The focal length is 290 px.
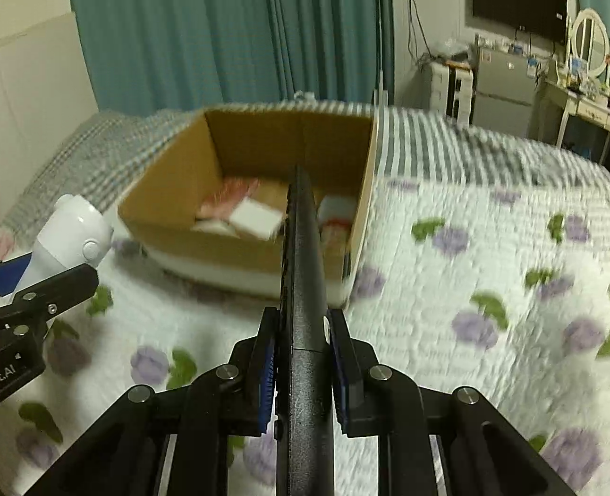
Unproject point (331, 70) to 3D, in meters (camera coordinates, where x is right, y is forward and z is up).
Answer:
(0.209, 1.935, 1.363)

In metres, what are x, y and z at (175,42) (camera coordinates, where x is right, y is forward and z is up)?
(-0.626, 1.050, 0.994)

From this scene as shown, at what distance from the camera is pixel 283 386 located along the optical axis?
0.265 ft

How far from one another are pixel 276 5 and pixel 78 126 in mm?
1764

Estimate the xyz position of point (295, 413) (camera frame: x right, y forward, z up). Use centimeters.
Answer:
(-0.2, 7.2, -4.7)

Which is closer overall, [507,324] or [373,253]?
[507,324]

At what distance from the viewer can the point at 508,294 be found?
9.51 inches

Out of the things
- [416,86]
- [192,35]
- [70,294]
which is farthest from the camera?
[416,86]

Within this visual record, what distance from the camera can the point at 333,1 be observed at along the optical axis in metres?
1.54

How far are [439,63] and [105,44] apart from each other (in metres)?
1.73

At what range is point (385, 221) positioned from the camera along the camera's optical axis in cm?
33.0

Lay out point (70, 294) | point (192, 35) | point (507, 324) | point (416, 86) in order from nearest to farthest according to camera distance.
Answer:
point (70, 294), point (507, 324), point (192, 35), point (416, 86)

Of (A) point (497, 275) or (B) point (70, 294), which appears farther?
(A) point (497, 275)

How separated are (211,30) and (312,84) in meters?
1.03

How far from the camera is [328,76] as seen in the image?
6.499 feet

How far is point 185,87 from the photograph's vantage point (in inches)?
48.11

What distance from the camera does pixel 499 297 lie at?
9.47 inches

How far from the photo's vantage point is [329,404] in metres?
0.08

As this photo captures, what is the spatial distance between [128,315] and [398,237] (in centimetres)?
30.7

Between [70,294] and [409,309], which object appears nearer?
[70,294]

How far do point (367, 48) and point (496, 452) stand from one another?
2310 millimetres

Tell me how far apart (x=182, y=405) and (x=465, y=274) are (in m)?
0.28

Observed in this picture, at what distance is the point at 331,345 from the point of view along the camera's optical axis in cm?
9.1
